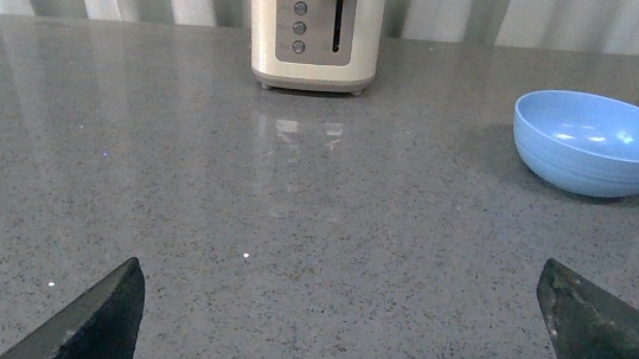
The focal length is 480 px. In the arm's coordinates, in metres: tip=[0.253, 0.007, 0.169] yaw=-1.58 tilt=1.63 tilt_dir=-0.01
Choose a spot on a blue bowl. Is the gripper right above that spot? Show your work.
Blue bowl: at (592, 164)
Spot straight below the gripper: below the picture
Offset right in the picture ≈ 0.225 m
Offset up in the picture ≈ 0.245 m
Picture right, in the arm's axes = (cos(yaw), sin(yaw)) = (cos(-1.58), sin(-1.58)) = (-0.009, -1.000)
Picture up, in the arm's axes = (-sin(yaw), cos(yaw)) = (1.000, -0.009)
Move = offset right · picture right + offset up · picture up = 0.225 · (-0.009, -1.000) + 0.245 · (1.000, -0.009) = (0.243, -0.227) m
Goal = tip + move = (0.253, 0.007) + (0.243, -0.227) = (0.496, -0.220) m
Distance to move = √(0.243² + (-0.227)²) = 0.333 m
Lined up (within 0.02 m)? 0.333 ≥ 0.02, so no
